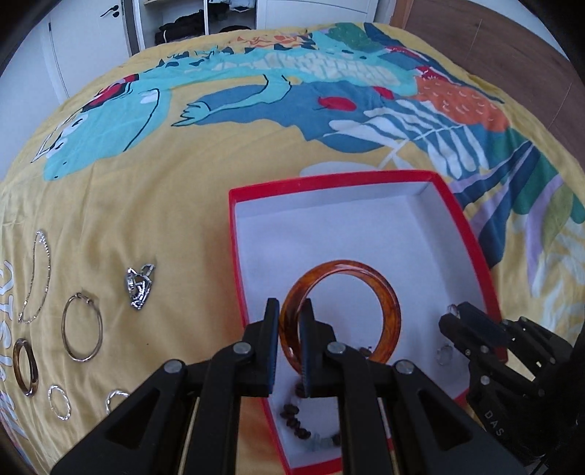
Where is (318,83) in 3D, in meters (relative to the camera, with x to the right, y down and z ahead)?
(0.052, -0.296, 0.329)

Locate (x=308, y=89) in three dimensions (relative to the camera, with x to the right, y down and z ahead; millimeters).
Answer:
(31, -266, 313)

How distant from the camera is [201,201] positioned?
19.6 centimetres

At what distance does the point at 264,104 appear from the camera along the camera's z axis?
10.84 inches

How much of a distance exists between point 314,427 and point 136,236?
0.219 m

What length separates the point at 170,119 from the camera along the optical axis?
10.21 inches

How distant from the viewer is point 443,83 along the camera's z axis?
354mm

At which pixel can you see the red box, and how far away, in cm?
[468, 235], 16.0 cm

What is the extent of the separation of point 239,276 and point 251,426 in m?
0.108

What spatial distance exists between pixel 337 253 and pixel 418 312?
0.089 m

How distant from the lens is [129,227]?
0.180 meters

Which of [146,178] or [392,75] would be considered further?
[392,75]

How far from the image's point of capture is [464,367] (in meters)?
0.140

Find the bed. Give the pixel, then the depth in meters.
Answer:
(146, 204), 0.192 meters

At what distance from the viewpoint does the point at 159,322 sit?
0.147 m

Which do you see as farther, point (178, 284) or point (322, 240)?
point (322, 240)

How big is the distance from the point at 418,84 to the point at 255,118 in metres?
0.450

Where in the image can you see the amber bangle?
[339,314]

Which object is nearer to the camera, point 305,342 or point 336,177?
point 305,342

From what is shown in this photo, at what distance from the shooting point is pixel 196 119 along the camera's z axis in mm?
256
